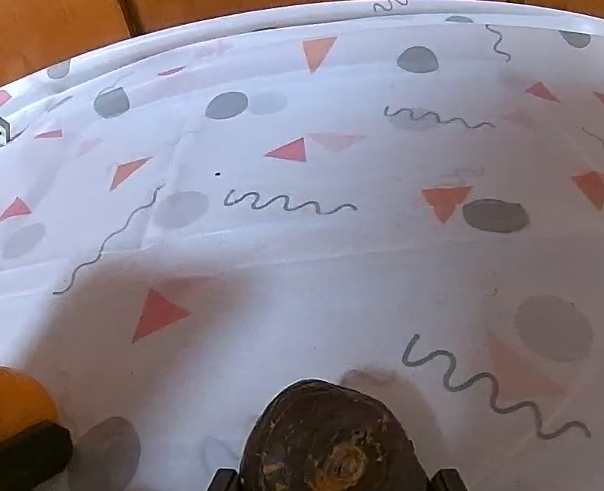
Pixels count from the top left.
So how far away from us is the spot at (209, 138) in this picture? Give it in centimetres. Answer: 29.3cm, roughly.
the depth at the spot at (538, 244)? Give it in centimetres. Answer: The camera is 18.3cm from the spot at (538, 244).
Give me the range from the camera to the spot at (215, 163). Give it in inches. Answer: Maybe 10.5in.
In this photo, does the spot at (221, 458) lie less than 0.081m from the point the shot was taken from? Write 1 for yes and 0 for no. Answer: 0
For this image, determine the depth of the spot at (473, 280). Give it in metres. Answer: Approximately 0.172m.
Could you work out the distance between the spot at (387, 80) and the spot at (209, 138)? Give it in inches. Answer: Best guess: 5.1in.
